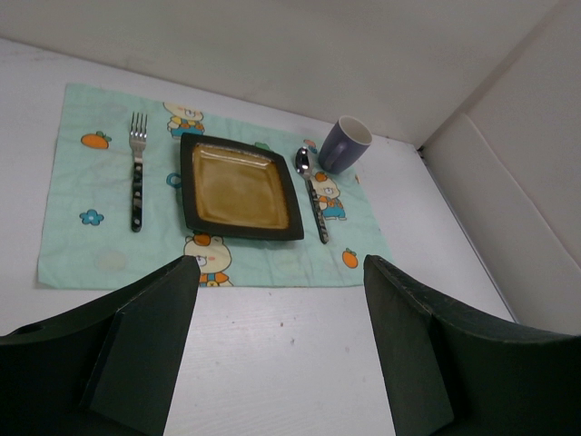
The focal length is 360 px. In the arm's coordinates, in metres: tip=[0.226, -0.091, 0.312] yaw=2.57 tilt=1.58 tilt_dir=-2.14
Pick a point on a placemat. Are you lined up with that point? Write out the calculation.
Placemat: at (92, 250)
Where the gripper would land if lowered straight down: (151, 411)
Offset right in the picture ≈ -0.111 m
Offset up in the picture ≈ 0.165 m
Picture right, in the arm's axes = (cos(yaw), sin(yaw)) = (cos(2.57), sin(2.57)) = (-0.841, 0.541)
Picture up, in the arm's axes = (-sin(yaw), cos(yaw)) = (-0.541, -0.841)
Move = offset right * picture right + offset up * picture up = -0.111 * (-0.841, 0.541) + 0.165 * (-0.541, -0.841) = (0.004, -0.199) m
Target = tip + move = (0.226, -0.091) + (0.004, -0.199) = (0.230, -0.290) m
Distance to move = sqrt(0.004^2 + (-0.199)^2) = 0.199 m
Lined up (within 0.02 m)? 0.199 >= 0.02, so no
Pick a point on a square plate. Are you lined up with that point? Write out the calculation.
Square plate: at (239, 194)
Where the gripper would land if lowered straight down: (151, 411)
Offset right in the picture ≈ 0.060 m
Offset up in the picture ≈ 0.326 m
Picture right, in the arm's axes = (cos(yaw), sin(yaw)) = (cos(2.57), sin(2.57)) = (-0.841, 0.541)
Picture up, in the arm's axes = (-sin(yaw), cos(yaw)) = (-0.541, -0.841)
Move = offset right * picture right + offset up * picture up = 0.060 * (-0.841, 0.541) + 0.326 * (-0.541, -0.841) = (-0.227, -0.242) m
Target = tip + move = (0.226, -0.091) + (-0.227, -0.242) = (-0.001, -0.333) m
Distance to move = sqrt((-0.227)^2 + (-0.242)^2) = 0.332 m
Lined up (within 0.02 m)? 0.332 >= 0.02, so no
